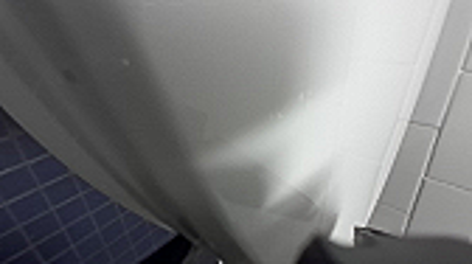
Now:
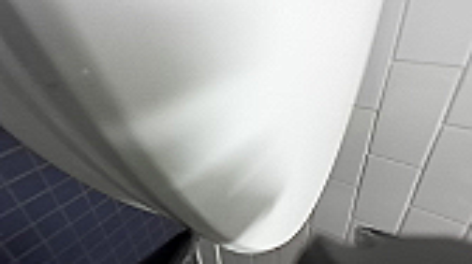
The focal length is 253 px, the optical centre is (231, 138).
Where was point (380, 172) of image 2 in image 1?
[439, 199]
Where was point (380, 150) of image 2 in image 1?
[440, 173]
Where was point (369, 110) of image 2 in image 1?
[429, 127]
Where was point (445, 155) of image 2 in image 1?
out of view
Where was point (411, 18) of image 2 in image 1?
out of view
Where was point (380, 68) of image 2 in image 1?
[445, 80]
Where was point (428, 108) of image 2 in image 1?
out of view
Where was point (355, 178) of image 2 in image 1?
[406, 203]
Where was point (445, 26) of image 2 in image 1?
out of view
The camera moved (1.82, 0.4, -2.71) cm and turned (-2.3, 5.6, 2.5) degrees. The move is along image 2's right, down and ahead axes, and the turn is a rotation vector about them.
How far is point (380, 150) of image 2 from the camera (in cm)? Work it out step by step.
In image 1: (440, 173)
Lens distortion: small
With the camera's turn undone = (440, 173) rotated by (2.3, -5.6, -2.5) degrees = (402, 153)
Parallax in x = 402 − 380 = 22 px
Pixels from centre = 402 − 231 = 171 px
Depth = (focal length × move right − pixels from centre × move ahead) / parallax = (253 × 1.82 − 171 × (-2.71)) / 22 = (460.46 − (-463.41)) / 22 = 923.87 / 22 = 42.0 cm
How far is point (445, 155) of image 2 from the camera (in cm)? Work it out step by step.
In image 1: out of view, so can't triangulate
Depth ≈ 36.2 cm
